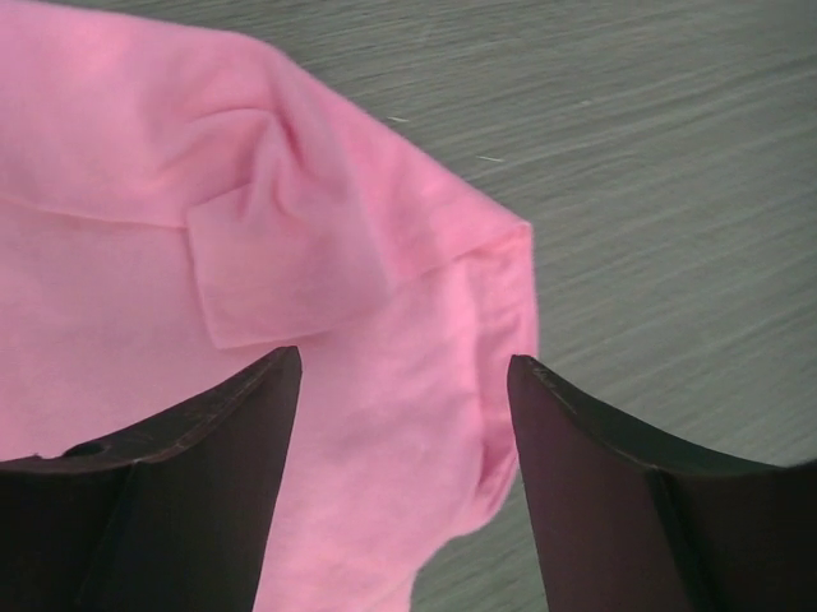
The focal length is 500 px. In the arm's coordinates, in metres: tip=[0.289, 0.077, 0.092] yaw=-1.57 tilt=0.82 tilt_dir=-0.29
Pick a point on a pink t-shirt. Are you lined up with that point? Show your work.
Pink t-shirt: at (208, 213)
Where the gripper would land, going straight down: (353, 328)
Offset right in the picture: about -0.060 m
Offset up in the picture: about 0.049 m
Picture right, in the arm's axes = (cos(yaw), sin(yaw)) = (cos(-1.57), sin(-1.57)) = (0.001, -1.000)
Picture up, in the arm's axes = (-sin(yaw), cos(yaw)) = (1.000, 0.001)
Move = offset right * picture right + offset up * picture up = -0.060 * (0.001, -1.000) + 0.049 * (1.000, 0.001) = (0.049, 0.060) m
Goal = tip + move = (0.289, 0.077) + (0.049, 0.060) = (0.338, 0.137) m
Distance to move = sqrt(0.049^2 + 0.060^2) = 0.077 m
Lined up (within 0.02 m)? 0.077 >= 0.02, so no
